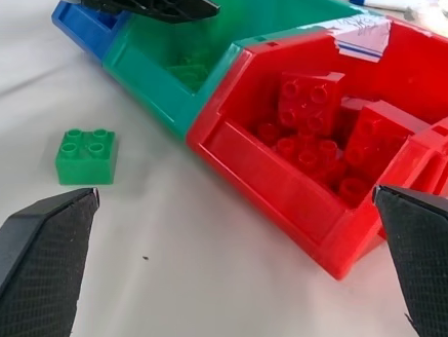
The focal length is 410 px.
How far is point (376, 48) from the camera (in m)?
0.295
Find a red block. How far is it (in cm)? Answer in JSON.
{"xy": [310, 98], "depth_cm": 22.1}
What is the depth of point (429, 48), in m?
0.277
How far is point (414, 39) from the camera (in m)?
0.282
